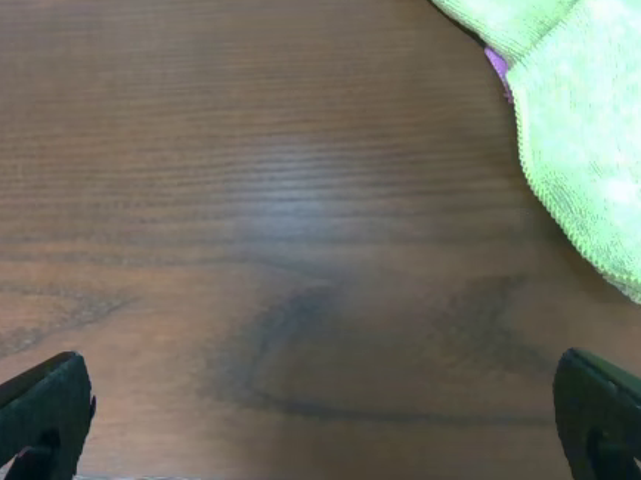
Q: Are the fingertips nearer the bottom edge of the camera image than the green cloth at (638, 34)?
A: Yes.
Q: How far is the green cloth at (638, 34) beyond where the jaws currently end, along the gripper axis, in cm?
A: Approximately 15 centimeters.
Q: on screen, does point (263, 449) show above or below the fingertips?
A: In the picture, point (263, 449) is below the fingertips.
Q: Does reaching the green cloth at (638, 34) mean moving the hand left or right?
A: Confirmed: right.
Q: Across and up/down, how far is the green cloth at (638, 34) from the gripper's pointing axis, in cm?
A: Shift 14 centimeters right and 6 centimeters up.
